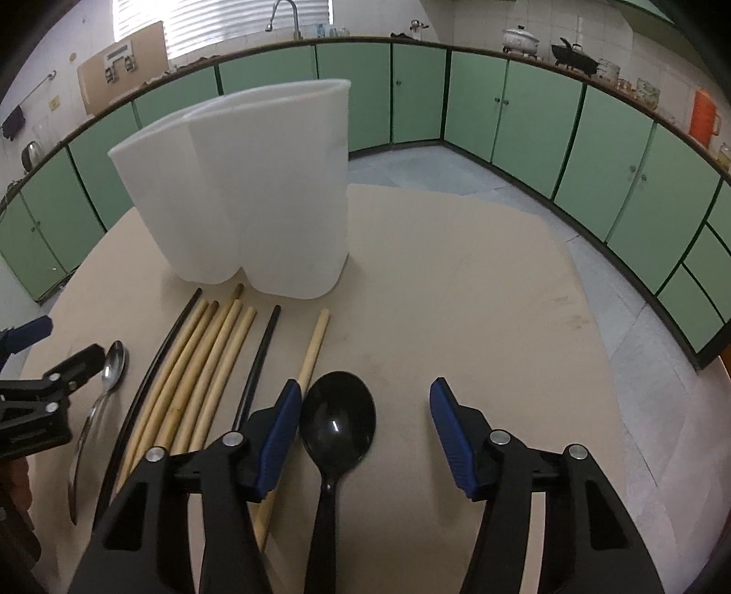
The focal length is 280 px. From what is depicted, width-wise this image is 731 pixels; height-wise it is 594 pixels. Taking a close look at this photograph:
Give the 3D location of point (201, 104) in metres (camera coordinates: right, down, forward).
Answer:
(-0.112, -0.141, 0.127)

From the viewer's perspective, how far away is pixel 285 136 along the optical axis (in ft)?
0.28

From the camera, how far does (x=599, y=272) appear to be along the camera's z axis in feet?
2.95

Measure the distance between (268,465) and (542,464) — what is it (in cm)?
8.1

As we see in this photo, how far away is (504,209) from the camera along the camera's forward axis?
0.24 m

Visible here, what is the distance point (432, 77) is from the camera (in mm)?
1250

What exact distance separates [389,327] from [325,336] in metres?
0.04

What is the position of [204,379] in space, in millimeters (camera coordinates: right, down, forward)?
(-90, 38, 136)

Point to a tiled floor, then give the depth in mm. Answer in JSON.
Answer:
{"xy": [457, 169], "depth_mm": 1409}

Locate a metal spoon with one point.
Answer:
(108, 379)

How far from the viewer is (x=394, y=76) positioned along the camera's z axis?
117.2 cm

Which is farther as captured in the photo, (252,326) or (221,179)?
(252,326)

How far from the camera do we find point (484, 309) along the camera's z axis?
0.545ft

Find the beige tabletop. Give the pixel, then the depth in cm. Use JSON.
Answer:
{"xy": [480, 297], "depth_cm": 17.2}

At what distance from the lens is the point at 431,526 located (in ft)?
0.31

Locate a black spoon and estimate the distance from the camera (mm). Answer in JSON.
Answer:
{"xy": [336, 434], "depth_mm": 109}

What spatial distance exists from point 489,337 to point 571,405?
6.7cm

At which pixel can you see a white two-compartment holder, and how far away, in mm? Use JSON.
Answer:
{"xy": [256, 192], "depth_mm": 106}

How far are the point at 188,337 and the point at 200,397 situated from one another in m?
0.05

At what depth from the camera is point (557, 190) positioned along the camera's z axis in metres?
1.07

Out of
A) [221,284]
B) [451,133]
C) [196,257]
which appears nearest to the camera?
[196,257]

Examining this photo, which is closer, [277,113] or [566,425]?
[277,113]
